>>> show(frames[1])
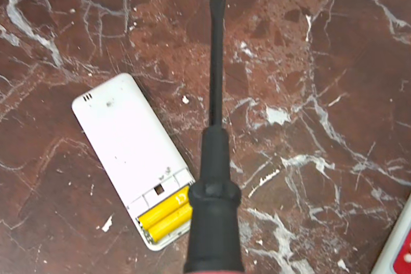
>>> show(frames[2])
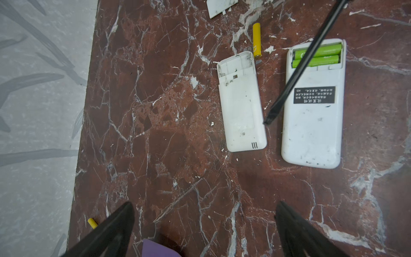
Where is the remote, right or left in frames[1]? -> Left
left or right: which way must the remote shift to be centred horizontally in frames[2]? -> Left
